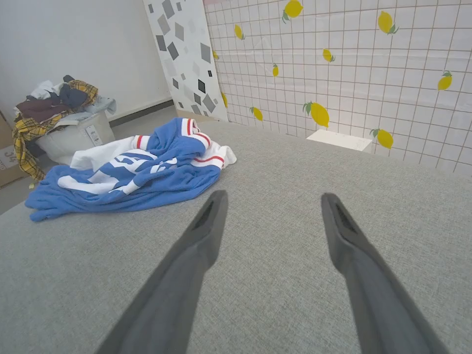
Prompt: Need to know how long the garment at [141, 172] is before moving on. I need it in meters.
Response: 0.272 m

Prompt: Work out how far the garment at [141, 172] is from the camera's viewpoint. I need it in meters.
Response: 0.296 m

